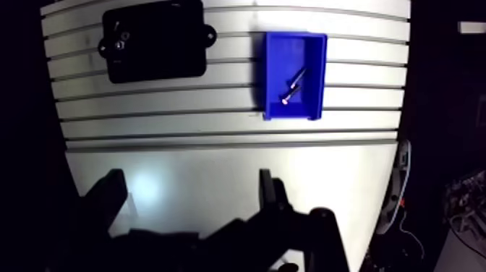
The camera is 0.530 m above the table.
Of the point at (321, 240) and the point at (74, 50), the point at (321, 240) is higher.
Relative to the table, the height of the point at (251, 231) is 0.451 m.
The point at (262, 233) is 0.450 m above the table.
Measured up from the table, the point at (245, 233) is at 0.452 m.
